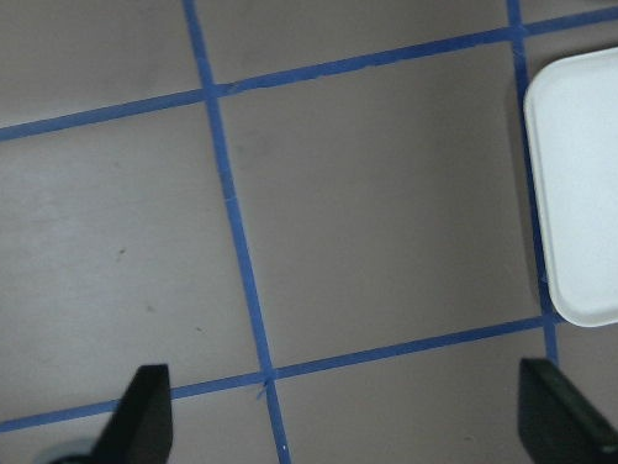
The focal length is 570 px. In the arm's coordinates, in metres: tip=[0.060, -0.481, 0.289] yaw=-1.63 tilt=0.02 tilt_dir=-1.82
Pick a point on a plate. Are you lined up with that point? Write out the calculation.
Plate: pixel (605, 111)
Where the gripper would land: (307, 197)
Error right in the image ≈ 0.235 m
Error up in the image ≈ 0.062 m
Image right, in the arm's axes = (cos(yaw), sin(yaw)) = (cos(-1.63), sin(-1.63)) = (-0.059, -0.998)
Image up, in the arm's axes = (-sin(yaw), cos(yaw)) = (0.998, -0.059)
Move = error right · image right + error up · image up = 0.235 · (-0.059, -0.998) + 0.062 · (0.998, -0.059) = (0.048, -0.238) m
New position = tip + move = (0.060, -0.481) + (0.048, -0.238) = (0.108, -0.719) m
Length of the move = √(0.048² + (-0.238)²) = 0.243 m
Lined up (within 0.02 m)? 0.243 ≥ 0.02, so no
